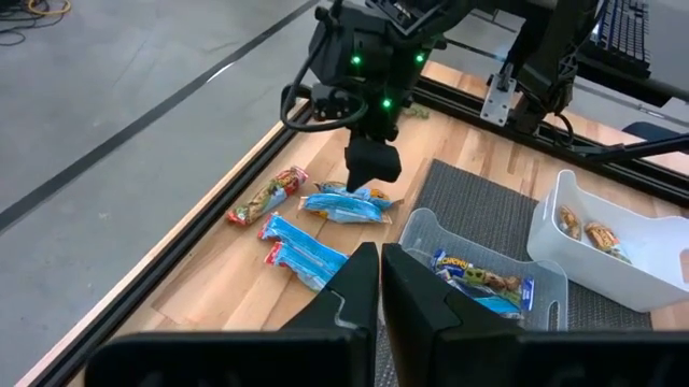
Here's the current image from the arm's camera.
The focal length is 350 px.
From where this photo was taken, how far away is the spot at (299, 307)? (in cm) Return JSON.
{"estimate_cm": 42}

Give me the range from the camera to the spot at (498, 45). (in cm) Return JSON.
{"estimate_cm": 279}

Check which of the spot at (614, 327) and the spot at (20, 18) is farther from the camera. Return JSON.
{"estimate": "spot at (20, 18)"}

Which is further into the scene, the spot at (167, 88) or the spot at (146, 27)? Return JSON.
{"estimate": "spot at (146, 27)"}

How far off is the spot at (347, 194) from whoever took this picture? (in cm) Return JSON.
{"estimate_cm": 51}

